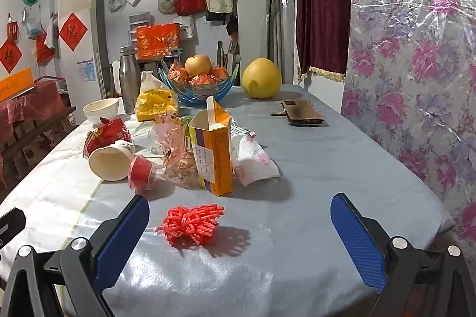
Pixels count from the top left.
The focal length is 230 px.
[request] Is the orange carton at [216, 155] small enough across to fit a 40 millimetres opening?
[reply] no
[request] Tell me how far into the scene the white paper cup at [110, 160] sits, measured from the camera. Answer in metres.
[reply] 0.330 metres
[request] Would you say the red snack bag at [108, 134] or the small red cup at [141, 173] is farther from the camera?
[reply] the red snack bag
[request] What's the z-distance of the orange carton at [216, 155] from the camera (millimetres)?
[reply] 284 millimetres
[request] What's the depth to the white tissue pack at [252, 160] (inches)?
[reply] 13.4 inches
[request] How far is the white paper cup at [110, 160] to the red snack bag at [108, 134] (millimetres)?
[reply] 94 millimetres
